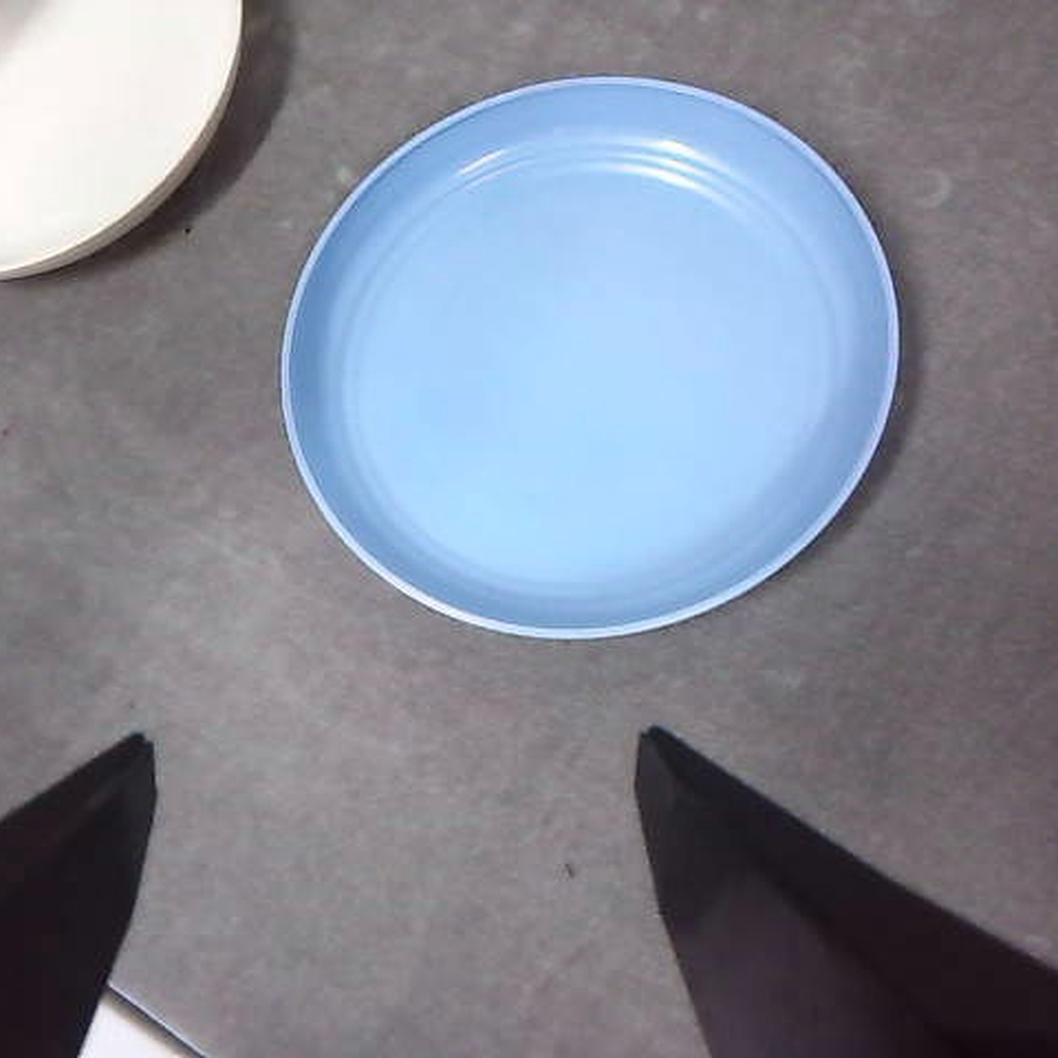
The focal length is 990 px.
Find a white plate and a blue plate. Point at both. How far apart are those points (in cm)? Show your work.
White plate: at (25, 124), depth ≈ 43.4 cm
Blue plate: at (594, 353), depth ≈ 34.9 cm
Difference across the image ≈ 25.7 cm
Depth difference = 43.4 − 34.9 = 8.5 cm
Straight-line distance = √(difference across the image² + depth difference²) = √(25.7² + 8.5²) = 27.1 cm
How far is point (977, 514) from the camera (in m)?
0.311
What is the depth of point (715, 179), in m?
0.351
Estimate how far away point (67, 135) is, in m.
0.425
